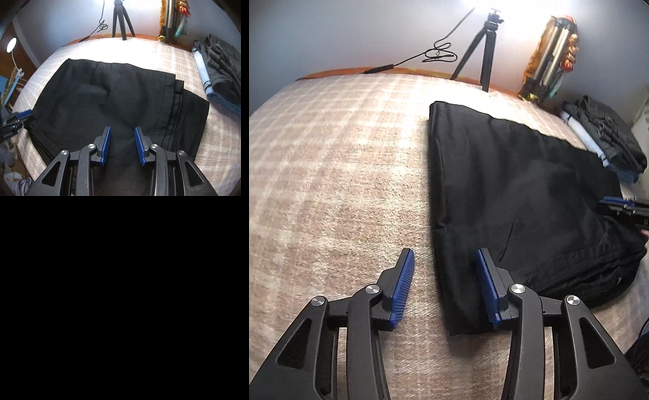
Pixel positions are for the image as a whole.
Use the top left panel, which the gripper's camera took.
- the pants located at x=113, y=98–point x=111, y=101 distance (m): 0.007
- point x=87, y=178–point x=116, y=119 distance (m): 0.094
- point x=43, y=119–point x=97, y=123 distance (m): 0.108
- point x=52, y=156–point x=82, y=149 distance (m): 0.084
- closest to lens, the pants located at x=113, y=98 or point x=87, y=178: point x=87, y=178
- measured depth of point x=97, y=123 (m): 0.133
